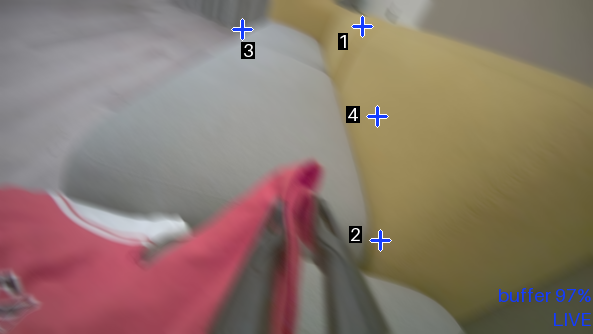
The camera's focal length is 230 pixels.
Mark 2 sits 46.8 centimetres from the camera.
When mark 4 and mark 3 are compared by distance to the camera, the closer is mark 4.
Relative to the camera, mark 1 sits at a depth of 118.7 centimetres.
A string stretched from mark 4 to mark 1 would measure 84.4 centimetres.
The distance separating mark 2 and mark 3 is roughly 323.8 centimetres.
